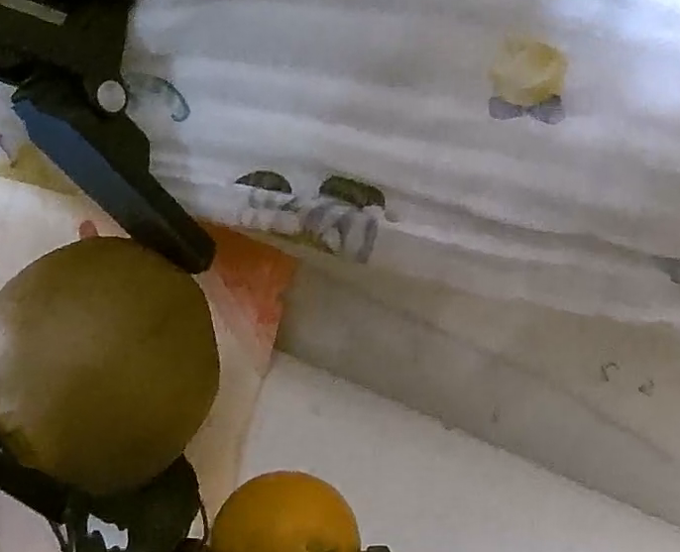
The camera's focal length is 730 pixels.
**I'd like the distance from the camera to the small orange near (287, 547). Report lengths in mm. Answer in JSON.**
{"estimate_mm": 127}

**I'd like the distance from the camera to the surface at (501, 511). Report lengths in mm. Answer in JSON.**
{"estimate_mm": 196}

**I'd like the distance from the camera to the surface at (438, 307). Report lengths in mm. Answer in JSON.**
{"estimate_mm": 191}

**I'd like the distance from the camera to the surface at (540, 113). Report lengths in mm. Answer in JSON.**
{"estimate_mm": 133}

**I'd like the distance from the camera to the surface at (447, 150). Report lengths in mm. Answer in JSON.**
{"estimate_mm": 142}

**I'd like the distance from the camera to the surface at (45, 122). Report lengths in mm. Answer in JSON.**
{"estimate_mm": 136}

